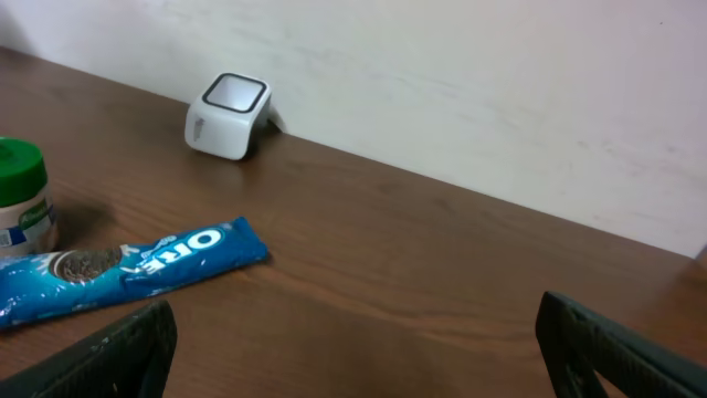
<question>How far should the jar seen at 28,219 move left/right, up/down and forward/back, in the camera's frame, to reach where the blue Oreo pack seen at 55,283 is? Report lengths in inches.</question>
<answer>Right 1.2 inches, then down 1.7 inches, then back 0.6 inches</answer>
<question>Which direction on screen, down or up, brings the ribbed green lid seen at 23,173 to the blue Oreo pack seen at 55,283?</question>
<answer>Down</answer>
<question>which way from the ribbed green lid seen at 23,173 is the gripper in the image, left or right?</question>
<answer>Right</answer>
